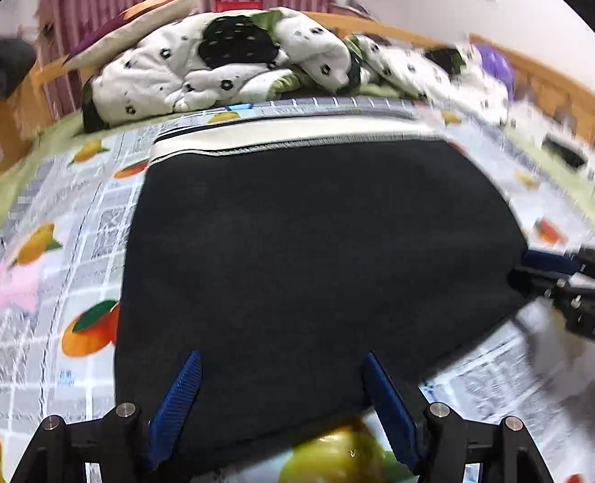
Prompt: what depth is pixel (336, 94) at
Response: 0.582 metres.

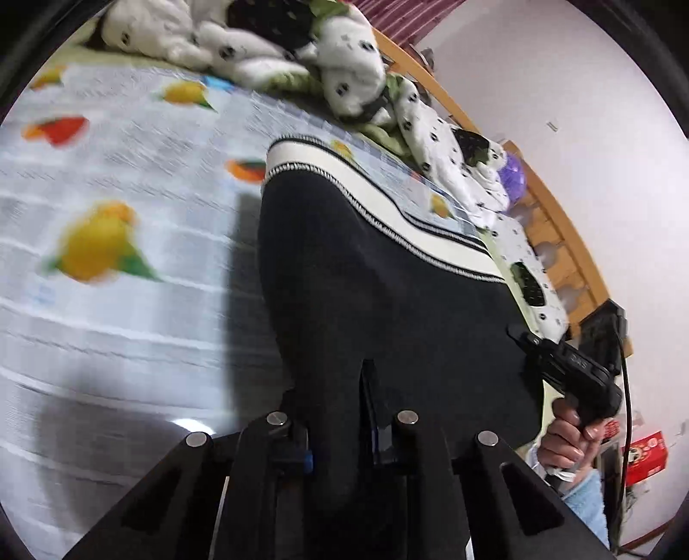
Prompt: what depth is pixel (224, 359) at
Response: 0.134 metres.

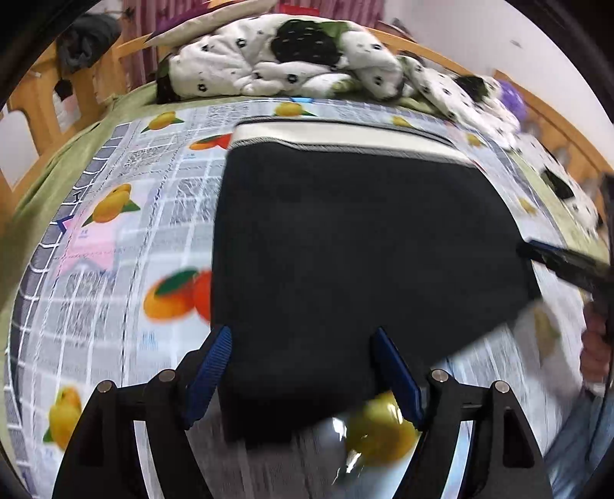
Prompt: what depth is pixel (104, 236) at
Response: 0.184 metres.

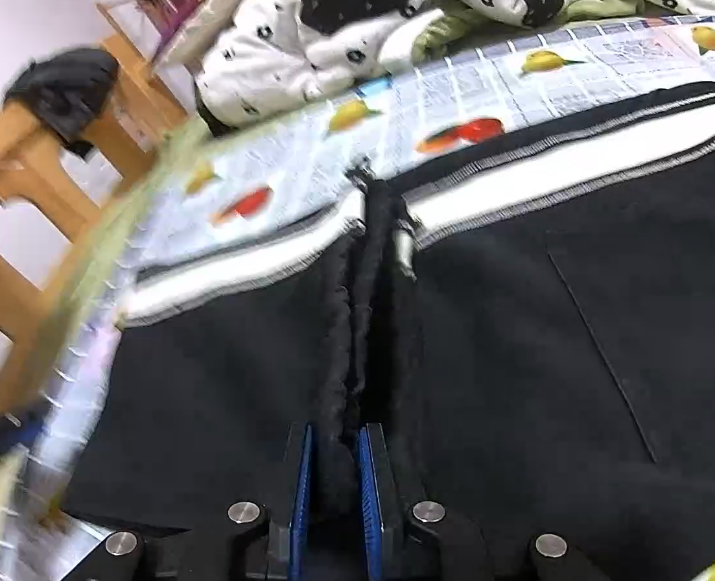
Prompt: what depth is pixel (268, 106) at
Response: 0.613 metres.

